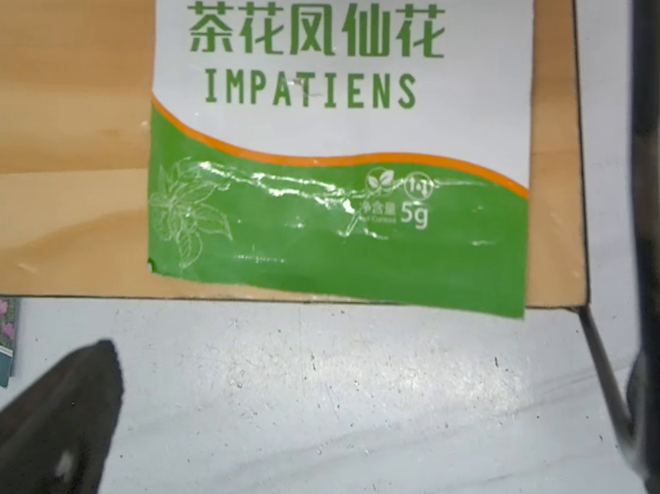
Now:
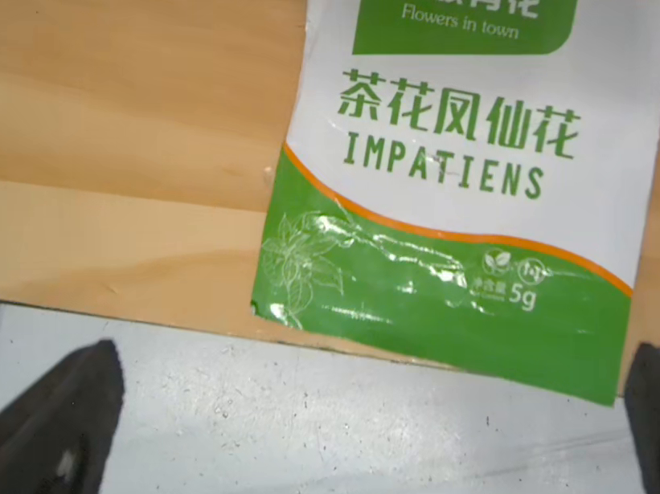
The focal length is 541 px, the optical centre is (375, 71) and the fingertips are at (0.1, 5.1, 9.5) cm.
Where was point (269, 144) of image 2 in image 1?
[142, 97]
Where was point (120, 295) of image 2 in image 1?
[33, 273]
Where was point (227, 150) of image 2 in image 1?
[103, 111]
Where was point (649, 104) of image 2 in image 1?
out of view
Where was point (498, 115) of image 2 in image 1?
[353, 23]
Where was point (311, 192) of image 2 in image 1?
[181, 138]
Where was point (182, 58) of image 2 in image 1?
[48, 25]
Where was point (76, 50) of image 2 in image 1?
out of view
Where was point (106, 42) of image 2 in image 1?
out of view
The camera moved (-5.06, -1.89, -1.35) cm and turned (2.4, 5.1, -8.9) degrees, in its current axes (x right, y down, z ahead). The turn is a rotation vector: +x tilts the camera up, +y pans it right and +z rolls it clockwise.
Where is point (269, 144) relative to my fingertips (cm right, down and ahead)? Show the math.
Match in image 1: (142, 97)
Lens distortion: small
With the camera's turn undone = (142, 97) rotated by (-2.4, -5.1, 8.9) degrees = (79, 79)
Disparity in x = 79 - 269 = -190 px
Pixels from centre = 79 - 375 = -296 px
Depth = (focal length * move right - pixels from centre * move ahead) / disparity = (541 * (-5.06) - (-296) * (-1.35)) / (-190) = (-2737.46 - 399.6) / (-190) = -3137.06 / (-190) = 16.5 cm
Right of the camera = (x - centre x) * depth / focal length = (269 - 375) * 16.5 / 541 = -3.2 cm
Down from the camera = (y - centre y) * depth / focal length = (144 - 71) * 16.5 / 541 = 2.2 cm
From the fingertips = (right, down, depth) - fingertips = (-3.2, 2.2, 16.5) - (0.1, 5.1, 9.5) = (-3.3, -2.9, 7.0) cm
Is that point where the fingertips would close? no
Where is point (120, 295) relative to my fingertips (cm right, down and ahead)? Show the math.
Match in image 1: (33, 273)
Lens distortion: small
With the camera's turn undone = (33, 273) rotated by (-2.4, -5.1, 8.9) degrees = (-77, 249)
Disparity in x = -77 - 120 = -197 px
Pixels from centre = -77 - 375 = -452 px
Depth = (focal length * move right - pixels from centre * move ahead) / disparity = (541 * (-5.06) - (-452) * (-1.35)) / (-197) = (-2737.46 - 610.2) / (-197) = -3347.66 / (-197) = 17.0 cm
Right of the camera ≈ -8.0 cm
Down from the camera ≈ 6.6 cm
From the fingertips = (right, down, depth) - fingertips = (-8.0, 6.6, 17.0) - (0.1, 5.1, 9.5) = (-8.1, 1.5, 7.5) cm
Is that point where the fingertips would close? no
